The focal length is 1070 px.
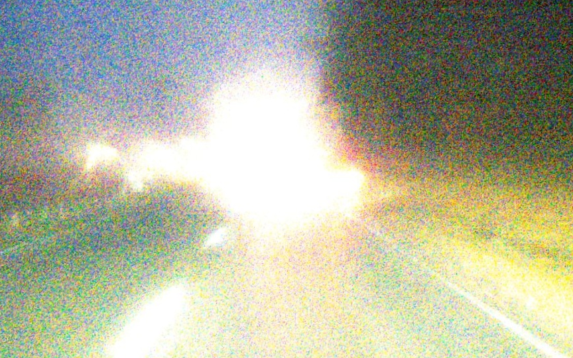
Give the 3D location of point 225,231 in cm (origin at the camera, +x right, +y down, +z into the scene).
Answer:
(-131, 109, 2341)

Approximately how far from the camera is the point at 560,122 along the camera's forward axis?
2608 cm

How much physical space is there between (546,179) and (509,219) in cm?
495

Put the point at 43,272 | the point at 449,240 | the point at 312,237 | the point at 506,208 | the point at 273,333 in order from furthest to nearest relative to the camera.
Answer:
the point at 312,237 → the point at 506,208 → the point at 449,240 → the point at 43,272 → the point at 273,333

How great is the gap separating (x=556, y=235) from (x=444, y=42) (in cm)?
2873

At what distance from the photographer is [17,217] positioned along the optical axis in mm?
24318

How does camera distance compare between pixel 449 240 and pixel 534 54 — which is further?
pixel 534 54

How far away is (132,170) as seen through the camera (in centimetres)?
4369

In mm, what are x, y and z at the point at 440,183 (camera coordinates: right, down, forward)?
(4814, 149, 33543)

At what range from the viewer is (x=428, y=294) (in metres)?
12.6

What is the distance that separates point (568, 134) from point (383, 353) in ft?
58.4

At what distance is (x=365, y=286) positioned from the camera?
43.7ft

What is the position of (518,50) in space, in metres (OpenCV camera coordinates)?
(6.48, -3.41, 29.74)

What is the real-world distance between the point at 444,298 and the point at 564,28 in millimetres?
14590

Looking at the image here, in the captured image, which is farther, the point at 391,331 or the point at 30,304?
the point at 30,304

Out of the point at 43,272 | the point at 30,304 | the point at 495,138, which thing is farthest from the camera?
the point at 495,138

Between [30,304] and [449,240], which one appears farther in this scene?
[449,240]

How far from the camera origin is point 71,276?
14237 millimetres

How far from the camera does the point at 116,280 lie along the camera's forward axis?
1396cm

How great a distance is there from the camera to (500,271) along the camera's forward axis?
13439mm

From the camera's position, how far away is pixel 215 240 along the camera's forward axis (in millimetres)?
20513

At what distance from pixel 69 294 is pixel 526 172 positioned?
1848 centimetres

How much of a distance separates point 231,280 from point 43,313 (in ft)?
12.1
